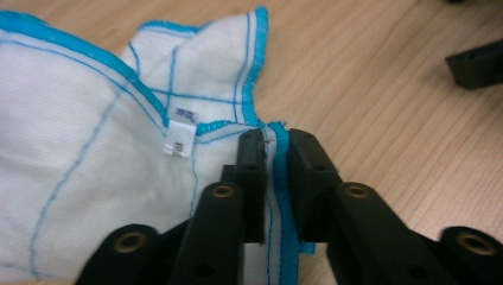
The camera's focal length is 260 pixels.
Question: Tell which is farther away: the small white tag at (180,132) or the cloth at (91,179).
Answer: the small white tag

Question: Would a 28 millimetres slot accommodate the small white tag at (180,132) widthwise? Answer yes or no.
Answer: yes

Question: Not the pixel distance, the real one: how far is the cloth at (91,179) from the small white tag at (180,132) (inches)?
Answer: 1.9 inches

